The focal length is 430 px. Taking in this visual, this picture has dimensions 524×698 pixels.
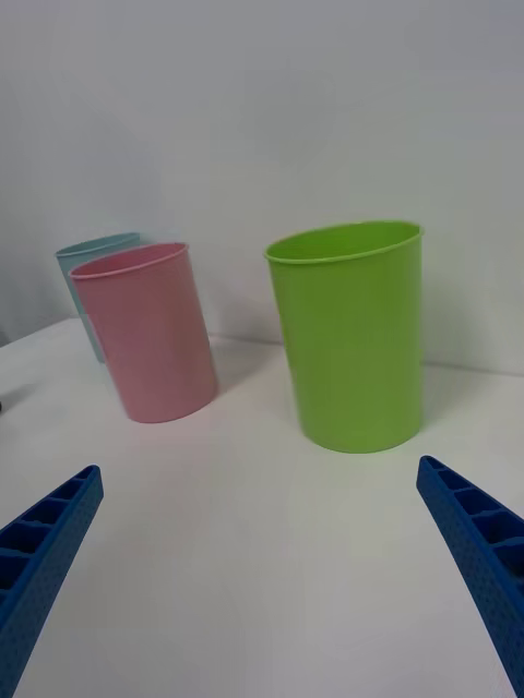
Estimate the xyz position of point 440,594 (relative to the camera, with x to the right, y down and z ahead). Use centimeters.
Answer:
(13.6, 18.0, 31.5)

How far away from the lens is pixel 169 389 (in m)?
0.581

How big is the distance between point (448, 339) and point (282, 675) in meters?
0.425

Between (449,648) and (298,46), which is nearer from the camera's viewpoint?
(449,648)

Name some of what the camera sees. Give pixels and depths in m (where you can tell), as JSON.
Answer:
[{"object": "light blue bin", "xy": [90, 316]}, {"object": "pink bin", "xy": [151, 333], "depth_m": 0.537}]

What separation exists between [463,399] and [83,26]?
763 mm

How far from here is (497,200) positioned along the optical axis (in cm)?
44.0

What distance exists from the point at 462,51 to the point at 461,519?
443 mm

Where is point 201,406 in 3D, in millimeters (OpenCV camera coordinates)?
(-81, 78, 622)

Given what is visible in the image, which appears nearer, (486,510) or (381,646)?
(486,510)

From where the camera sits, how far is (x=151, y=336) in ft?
1.768

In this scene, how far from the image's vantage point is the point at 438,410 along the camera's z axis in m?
0.501

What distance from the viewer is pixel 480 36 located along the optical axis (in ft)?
1.239

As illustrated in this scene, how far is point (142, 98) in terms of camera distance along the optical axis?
65.1cm

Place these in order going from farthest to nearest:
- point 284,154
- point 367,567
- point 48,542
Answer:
point 284,154
point 367,567
point 48,542

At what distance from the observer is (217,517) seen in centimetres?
42.4

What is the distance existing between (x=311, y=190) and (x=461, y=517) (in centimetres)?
51.7

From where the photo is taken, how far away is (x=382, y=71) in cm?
43.9
